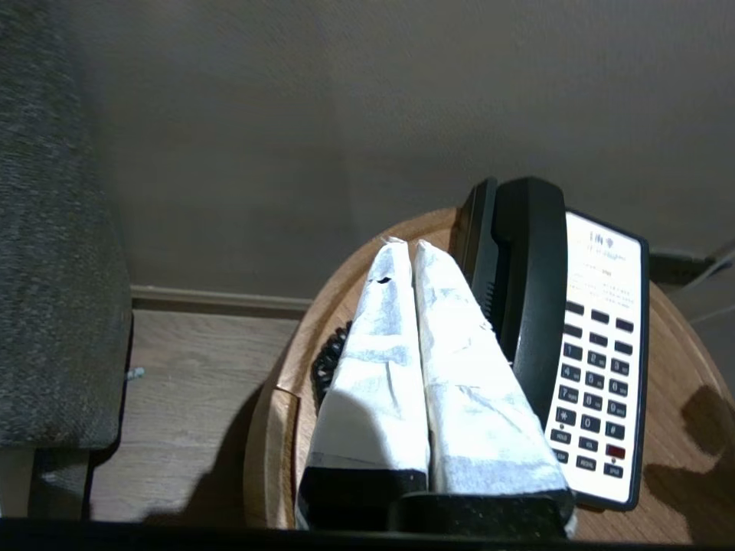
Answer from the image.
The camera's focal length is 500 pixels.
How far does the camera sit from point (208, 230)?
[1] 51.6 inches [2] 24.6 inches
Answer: 2
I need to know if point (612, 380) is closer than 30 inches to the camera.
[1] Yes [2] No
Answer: 1
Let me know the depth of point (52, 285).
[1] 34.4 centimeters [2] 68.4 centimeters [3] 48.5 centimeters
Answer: 1
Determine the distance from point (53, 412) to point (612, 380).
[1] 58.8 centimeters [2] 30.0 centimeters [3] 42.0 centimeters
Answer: 3
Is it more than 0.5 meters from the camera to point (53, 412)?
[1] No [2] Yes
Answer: 1
